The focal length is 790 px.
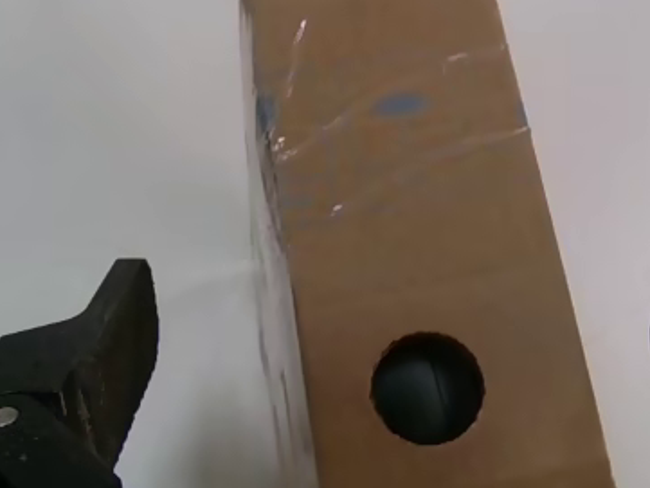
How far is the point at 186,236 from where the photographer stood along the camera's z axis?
1.208 feet

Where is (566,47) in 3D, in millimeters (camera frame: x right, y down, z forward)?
(125, -101, 399)

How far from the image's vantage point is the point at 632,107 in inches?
15.32

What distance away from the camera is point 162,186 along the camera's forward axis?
0.37m

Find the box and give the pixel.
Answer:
[425,274]

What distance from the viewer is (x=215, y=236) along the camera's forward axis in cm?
36.9

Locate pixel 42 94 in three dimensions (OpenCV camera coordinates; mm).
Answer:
(-136, -72, 386)

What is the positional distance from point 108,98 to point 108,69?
16 millimetres

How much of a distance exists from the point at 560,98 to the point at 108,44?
22.8 cm

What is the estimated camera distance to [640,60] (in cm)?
39.7

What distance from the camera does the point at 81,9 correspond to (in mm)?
399

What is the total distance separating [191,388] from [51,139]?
0.14 metres

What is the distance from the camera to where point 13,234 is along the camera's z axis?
1.202ft

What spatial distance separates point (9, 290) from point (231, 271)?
0.326ft

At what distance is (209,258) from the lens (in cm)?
36.6
